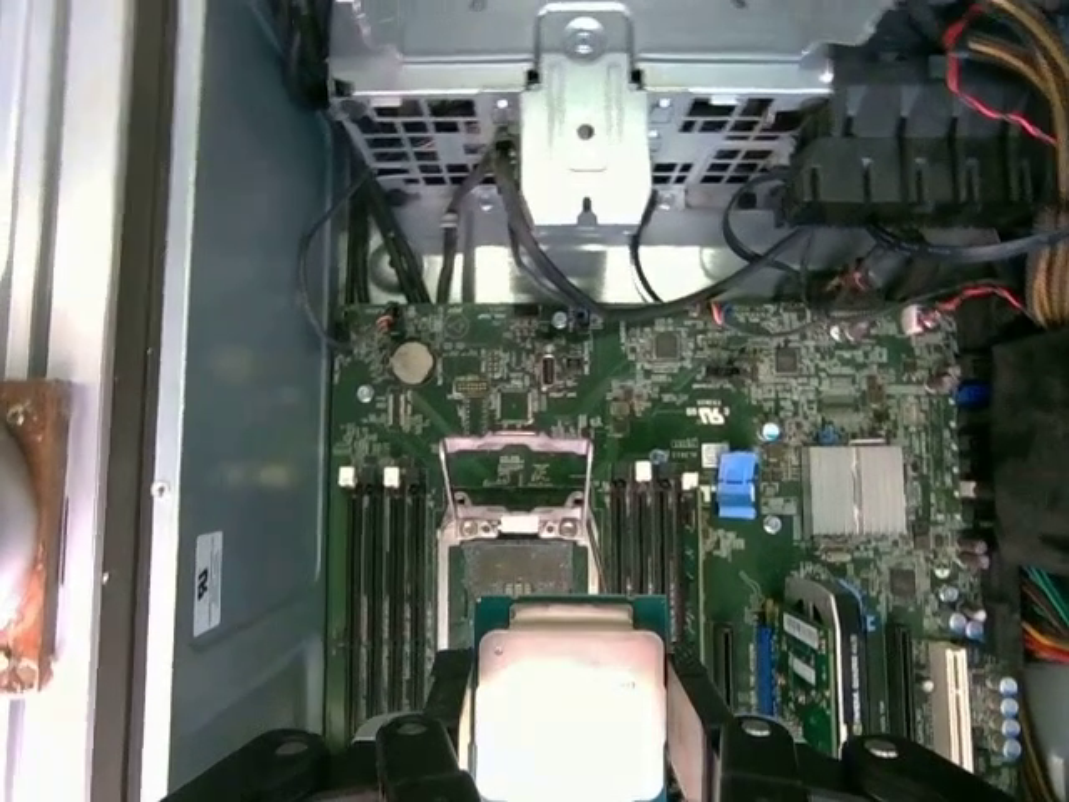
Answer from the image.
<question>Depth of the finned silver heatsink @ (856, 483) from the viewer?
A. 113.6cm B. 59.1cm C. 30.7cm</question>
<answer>C</answer>
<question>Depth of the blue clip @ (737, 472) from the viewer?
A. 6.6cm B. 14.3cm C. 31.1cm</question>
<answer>C</answer>
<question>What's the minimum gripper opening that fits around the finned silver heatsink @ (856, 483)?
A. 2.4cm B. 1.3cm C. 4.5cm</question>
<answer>C</answer>
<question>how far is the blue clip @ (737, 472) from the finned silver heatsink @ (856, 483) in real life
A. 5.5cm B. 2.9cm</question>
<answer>A</answer>
